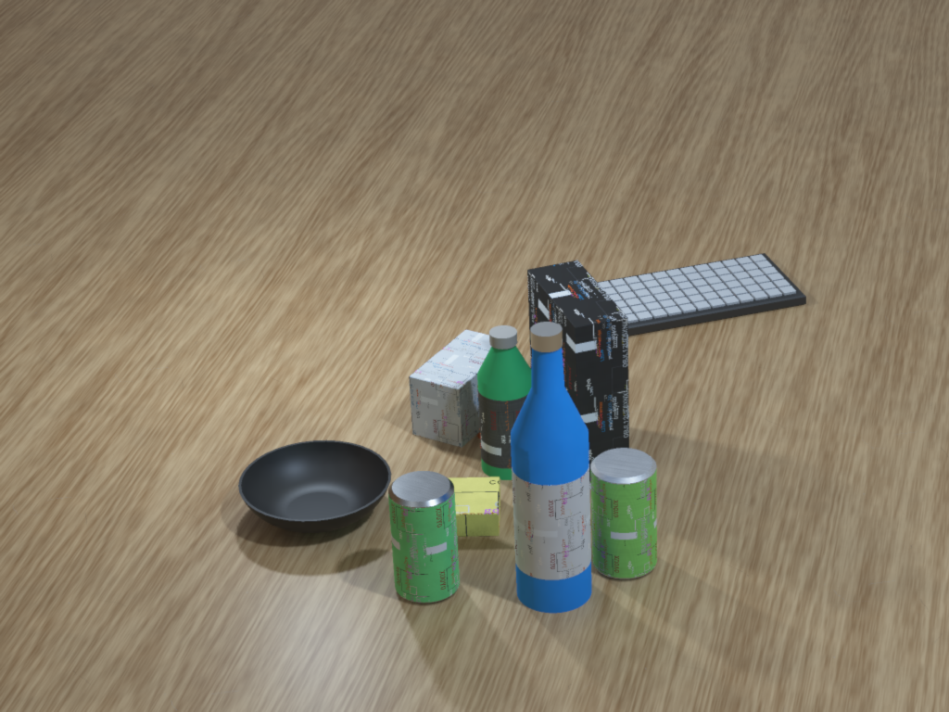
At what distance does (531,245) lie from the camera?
2985 mm

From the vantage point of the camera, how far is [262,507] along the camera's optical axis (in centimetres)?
241.9

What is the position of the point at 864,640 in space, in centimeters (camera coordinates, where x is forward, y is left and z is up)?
(218.7, -37.8, -27.6)

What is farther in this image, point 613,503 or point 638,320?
point 638,320

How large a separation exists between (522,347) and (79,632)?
28.49 inches

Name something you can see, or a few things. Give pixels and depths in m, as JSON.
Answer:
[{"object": "bottle", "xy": [550, 486], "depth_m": 2.176}]

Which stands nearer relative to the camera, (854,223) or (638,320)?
(638,320)

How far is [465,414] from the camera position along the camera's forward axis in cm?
252.6

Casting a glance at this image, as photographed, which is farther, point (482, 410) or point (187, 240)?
point (187, 240)

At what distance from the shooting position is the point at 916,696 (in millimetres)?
2106

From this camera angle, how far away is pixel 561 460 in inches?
85.19

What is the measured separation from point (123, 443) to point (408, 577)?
47.9cm

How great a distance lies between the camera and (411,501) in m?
2.21

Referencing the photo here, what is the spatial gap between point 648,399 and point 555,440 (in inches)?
18.68

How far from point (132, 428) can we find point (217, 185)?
0.68 m

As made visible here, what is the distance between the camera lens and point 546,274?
2456 millimetres

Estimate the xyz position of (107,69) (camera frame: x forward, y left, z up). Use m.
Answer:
(3.614, 0.588, 0.459)

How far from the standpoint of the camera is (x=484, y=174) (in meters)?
3.19
